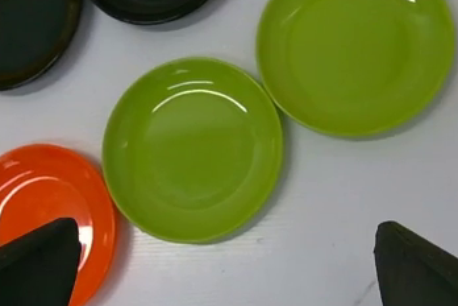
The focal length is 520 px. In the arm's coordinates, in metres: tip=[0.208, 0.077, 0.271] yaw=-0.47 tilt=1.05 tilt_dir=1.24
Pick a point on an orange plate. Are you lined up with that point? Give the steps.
Orange plate: pixel (38, 183)
Going straight down, the gripper lands at: (318, 245)
Gap right in the image ≈ -0.240 m
Gap up in the image ≈ 0.053 m
Image right, in the arm's axes = (cos(yaw), sin(yaw)) = (cos(-0.47), sin(-0.47)) = (0.892, -0.453)
Image up, in the arm's axes = (-sin(yaw), cos(yaw)) = (0.453, 0.892)
Move = gap right × image right + gap up × image up = -0.240 × (0.892, -0.453) + 0.053 × (0.453, 0.892) = (-0.190, 0.156) m
New position = tip + move = (0.208, 0.077) + (-0.190, 0.156) = (0.018, 0.233) m
Distance to move = √((-0.190)² + 0.156²) = 0.246 m
Lined up (within 0.02 m)? 0.246 ≥ 0.02, so no
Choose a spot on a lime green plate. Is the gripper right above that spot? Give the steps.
Lime green plate: pixel (357, 32)
Going straight down, the gripper lands at: (318, 245)
Gap right in the image ≈ 0.036 m
Gap up in the image ≈ 0.168 m
Image right, in the arm's axes = (cos(yaw), sin(yaw)) = (cos(-0.47), sin(-0.47)) = (0.892, -0.453)
Image up, in the arm's axes = (-sin(yaw), cos(yaw)) = (0.453, 0.892)
Move = gap right × image right + gap up × image up = 0.036 × (0.892, -0.453) + 0.168 × (0.453, 0.892) = (0.108, 0.134) m
New position = tip + move = (0.208, 0.077) + (0.108, 0.134) = (0.316, 0.211) m
Distance to move = √(0.108² + 0.134²) = 0.172 m
Lined up (within 0.02 m)? 0.172 ≥ 0.02, so no
